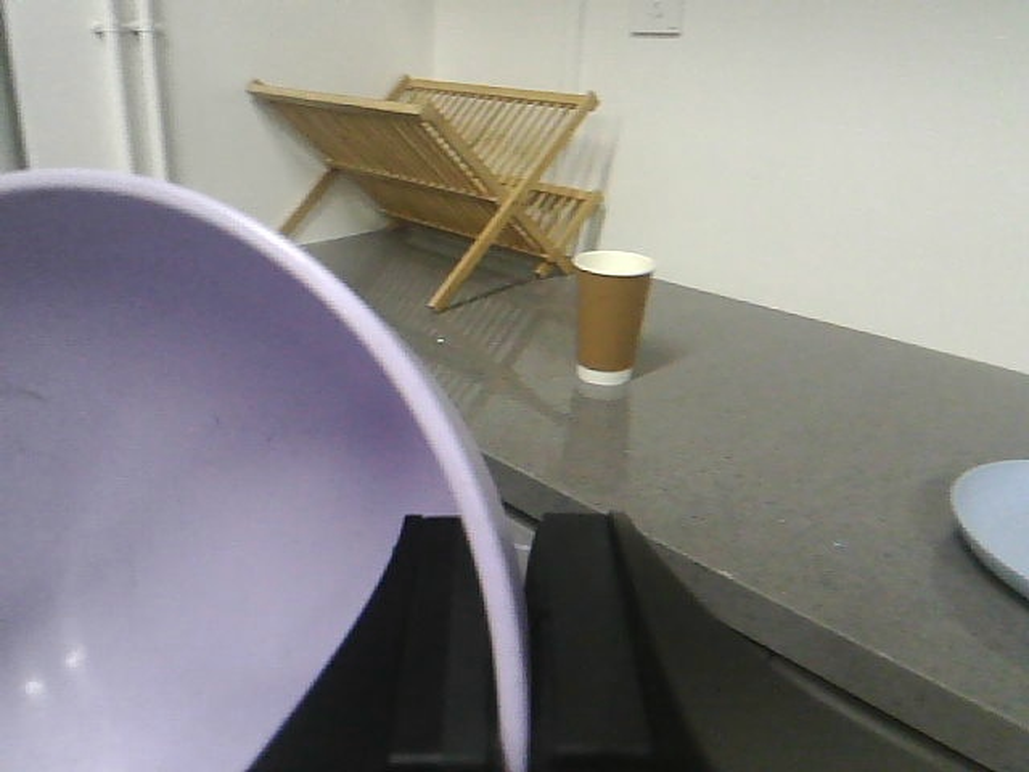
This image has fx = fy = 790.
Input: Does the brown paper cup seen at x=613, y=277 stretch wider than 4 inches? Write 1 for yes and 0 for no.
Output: 0
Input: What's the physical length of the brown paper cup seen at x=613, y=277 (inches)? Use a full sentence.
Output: In real life, the brown paper cup seen at x=613, y=277 is about 5.8 inches long.
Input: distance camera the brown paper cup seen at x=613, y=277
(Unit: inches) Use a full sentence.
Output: The camera is separated from the brown paper cup seen at x=613, y=277 by 31.7 inches.
